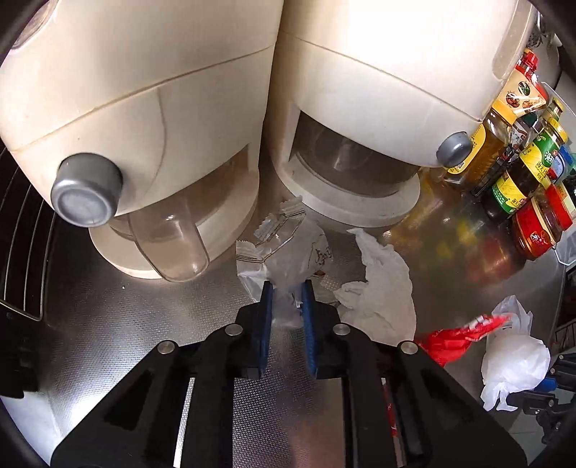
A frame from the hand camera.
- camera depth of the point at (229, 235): 13.9 cm
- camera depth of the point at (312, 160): 16.5 cm
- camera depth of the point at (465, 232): 19.0 cm
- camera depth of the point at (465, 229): 19.3 cm
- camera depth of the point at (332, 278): 14.6 cm
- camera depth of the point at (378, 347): 6.8 cm
